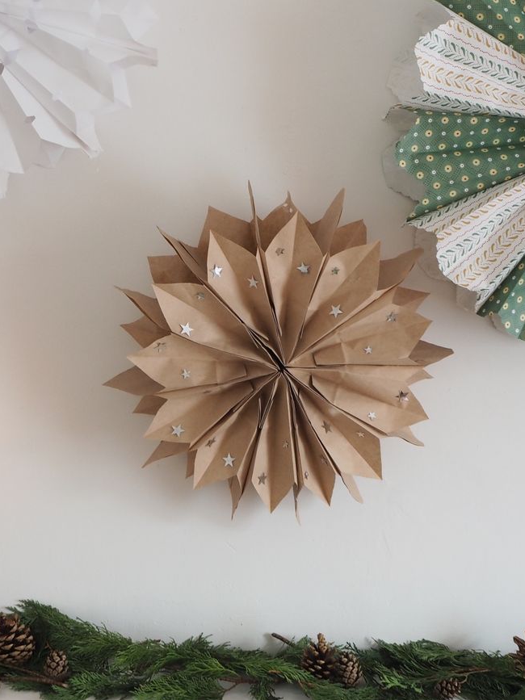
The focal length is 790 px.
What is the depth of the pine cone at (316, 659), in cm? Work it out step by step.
Edge pixels: (320, 632), (320, 679)
Physical size ≈ 5.4 cm
Size in the image = 679 - 632 = 47 px
Depth = focal length · physical size / size in the image = 790 · 5.4 / 47 = 90.8 cm
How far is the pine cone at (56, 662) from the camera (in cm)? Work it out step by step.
Edge pixels: (56, 649), (56, 679)
Physical size ≈ 3.5 cm
Size in the image = 679 - 649 = 30 px
Depth = focal length · physical size / size in the image = 790 · 3.5 / 30 = 92.2 cm
